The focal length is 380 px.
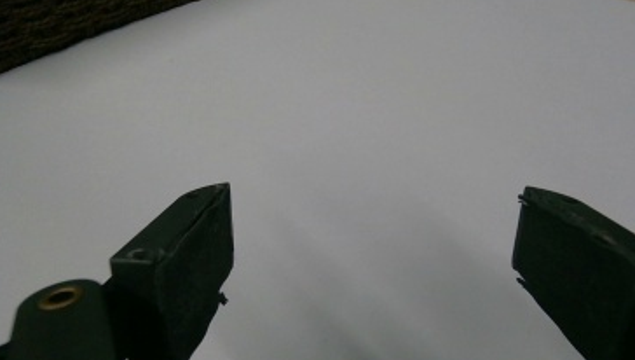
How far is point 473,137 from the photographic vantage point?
22.9 centimetres

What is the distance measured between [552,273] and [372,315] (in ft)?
0.311

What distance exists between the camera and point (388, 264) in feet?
0.586

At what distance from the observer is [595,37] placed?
0.289 m

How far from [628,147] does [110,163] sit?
31.1 centimetres

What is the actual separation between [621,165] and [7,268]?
0.330m

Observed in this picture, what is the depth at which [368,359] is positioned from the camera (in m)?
0.152

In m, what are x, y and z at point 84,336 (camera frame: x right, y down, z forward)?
(-0.032, 0.022, 0.054)

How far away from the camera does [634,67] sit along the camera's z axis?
0.854 feet

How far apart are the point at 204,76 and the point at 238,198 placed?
128 mm

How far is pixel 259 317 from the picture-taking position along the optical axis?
0.168 meters

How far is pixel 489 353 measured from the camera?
0.149 metres

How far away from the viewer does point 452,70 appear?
274 millimetres

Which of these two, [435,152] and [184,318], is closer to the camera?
[184,318]

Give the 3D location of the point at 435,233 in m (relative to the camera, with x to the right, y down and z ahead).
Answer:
(0.059, 0.027, 0.187)

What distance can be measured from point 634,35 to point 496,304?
0.892ft

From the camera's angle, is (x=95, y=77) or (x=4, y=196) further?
(x=95, y=77)

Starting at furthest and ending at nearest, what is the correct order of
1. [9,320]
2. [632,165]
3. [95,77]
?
[95,77] → [632,165] → [9,320]

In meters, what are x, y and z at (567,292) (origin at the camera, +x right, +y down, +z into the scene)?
(0.053, 0.024, 0.077)

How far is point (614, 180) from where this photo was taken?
198mm

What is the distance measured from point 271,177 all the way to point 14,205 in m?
0.146

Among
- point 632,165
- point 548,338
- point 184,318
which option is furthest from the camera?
point 632,165

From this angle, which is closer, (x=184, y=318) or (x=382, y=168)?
(x=184, y=318)
